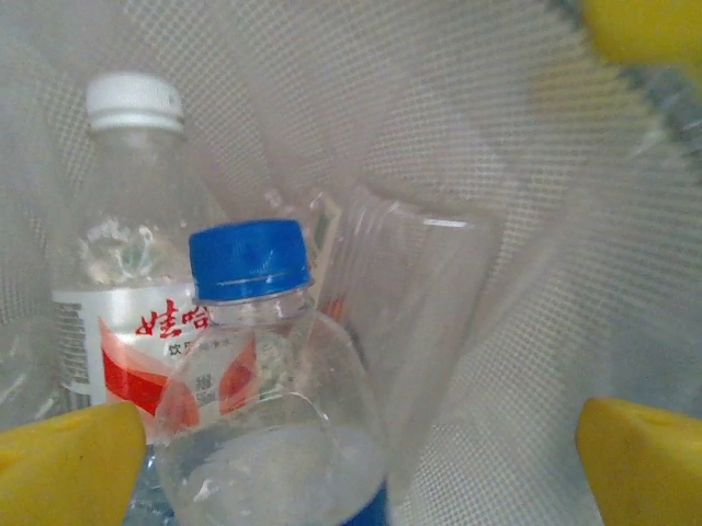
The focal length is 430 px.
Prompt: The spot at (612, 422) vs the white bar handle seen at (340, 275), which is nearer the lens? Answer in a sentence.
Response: I don't see the white bar handle anywhere in the frame.

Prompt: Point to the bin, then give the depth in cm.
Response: (494, 132), 14 cm

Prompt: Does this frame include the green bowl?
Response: Nope

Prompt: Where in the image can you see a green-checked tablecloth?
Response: I can't find the green-checked tablecloth in this picture.

